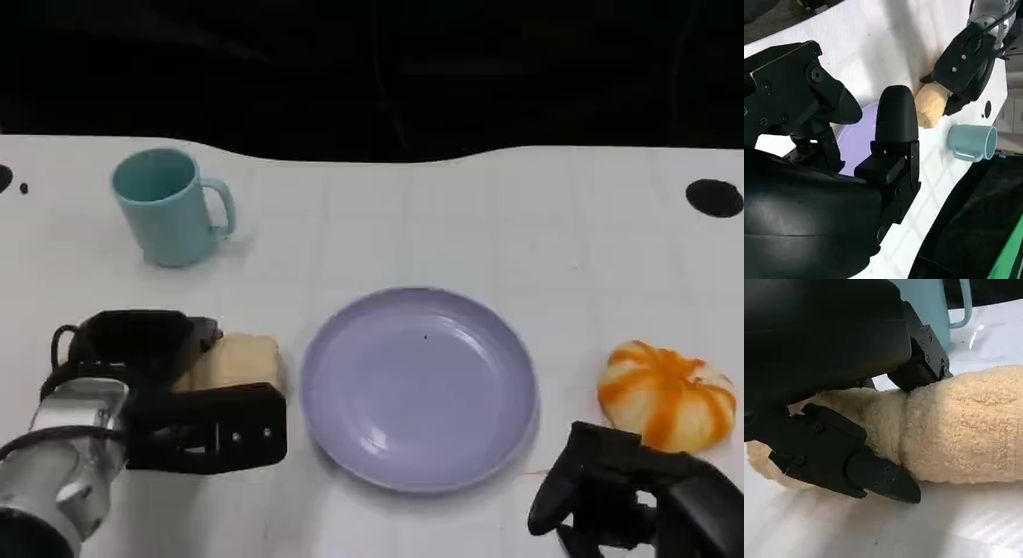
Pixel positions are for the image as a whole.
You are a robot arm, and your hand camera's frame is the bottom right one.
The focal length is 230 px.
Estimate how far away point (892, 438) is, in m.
0.124
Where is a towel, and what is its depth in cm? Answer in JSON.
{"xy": [982, 424], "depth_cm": 10.9}
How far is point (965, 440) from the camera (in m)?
0.112
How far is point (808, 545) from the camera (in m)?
0.142
